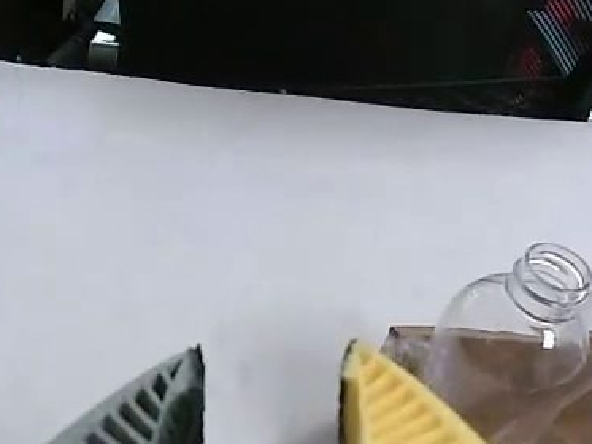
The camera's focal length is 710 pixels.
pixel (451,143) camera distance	43.0 cm
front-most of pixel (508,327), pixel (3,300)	Pixel (508,327)
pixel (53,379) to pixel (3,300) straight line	4.7 cm
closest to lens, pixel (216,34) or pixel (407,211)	Pixel (407,211)
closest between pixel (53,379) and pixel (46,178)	Pixel (53,379)
